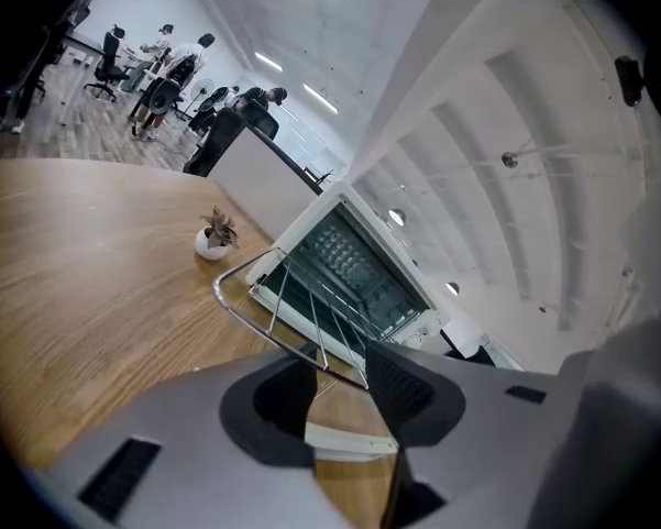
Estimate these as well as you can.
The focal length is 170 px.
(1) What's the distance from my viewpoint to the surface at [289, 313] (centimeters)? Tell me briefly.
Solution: Looking through the camera, the surface at [289, 313] is about 31.4 centimeters away.
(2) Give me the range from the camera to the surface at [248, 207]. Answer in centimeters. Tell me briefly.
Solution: From the lens, the surface at [248, 207] is about 56.6 centimeters away.
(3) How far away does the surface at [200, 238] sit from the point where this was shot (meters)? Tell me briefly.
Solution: The distance from the camera to the surface at [200, 238] is 0.251 meters.
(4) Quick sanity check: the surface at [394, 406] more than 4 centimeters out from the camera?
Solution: Yep
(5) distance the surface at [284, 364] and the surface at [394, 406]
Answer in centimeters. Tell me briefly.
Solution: The distance from the surface at [284, 364] to the surface at [394, 406] is 6.0 centimeters.
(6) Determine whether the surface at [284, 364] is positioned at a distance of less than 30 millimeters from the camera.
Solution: Nope
